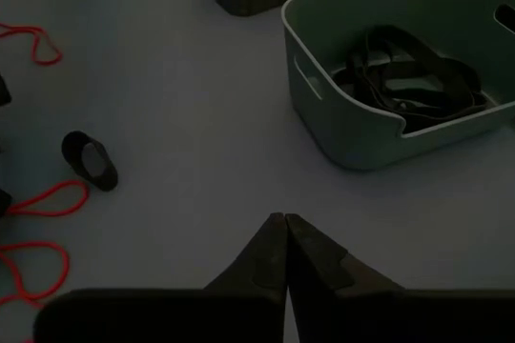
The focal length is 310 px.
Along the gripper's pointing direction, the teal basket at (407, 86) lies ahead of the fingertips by 0.215 m.
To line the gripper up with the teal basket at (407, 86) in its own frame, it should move 0.136 m to the right and 0.029 m up.
